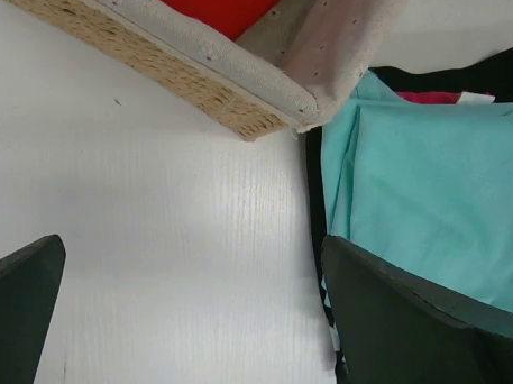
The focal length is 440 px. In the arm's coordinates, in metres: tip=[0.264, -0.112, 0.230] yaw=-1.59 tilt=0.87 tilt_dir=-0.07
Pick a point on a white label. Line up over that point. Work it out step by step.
White label: pixel (466, 97)
Spot straight below the gripper: (181, 210)
Error right in the image: about 0.210 m
Error up in the image: about 0.085 m
Image right, in the arm's axes = (cos(yaw), sin(yaw)) = (cos(-1.59), sin(-1.59)) = (-0.019, -1.000)
Image up, in the arm's axes = (-sin(yaw), cos(yaw)) = (1.000, -0.019)
Move = error right * image right + error up * image up = 0.210 * (-0.019, -1.000) + 0.085 * (1.000, -0.019) = (0.081, -0.212) m
Goal = tip + move = (0.264, -0.112) + (0.081, -0.212) = (0.345, -0.324) m
Distance to move = sqrt(0.081^2 + (-0.212)^2) = 0.227 m
Lined up to begin with (within 0.02 m)? 0.227 >= 0.02, so no
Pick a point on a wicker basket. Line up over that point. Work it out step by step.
Wicker basket: pixel (229, 82)
Spot straight below the gripper: (181, 210)
Error right in the image: about 0.022 m
Error up in the image: about 0.068 m
Image right, in the arm's axes = (cos(yaw), sin(yaw)) = (cos(-1.59), sin(-1.59)) = (-0.019, -1.000)
Image up, in the arm's axes = (-sin(yaw), cos(yaw)) = (1.000, -0.019)
Move = error right * image right + error up * image up = 0.022 * (-0.019, -1.000) + 0.068 * (1.000, -0.019) = (0.068, -0.023) m
Goal = tip + move = (0.264, -0.112) + (0.068, -0.023) = (0.332, -0.135) m
Distance to move = sqrt(0.068^2 + (-0.023)^2) = 0.072 m
Lined up to begin with (within 0.02 m)? 0.072 >= 0.02, so no
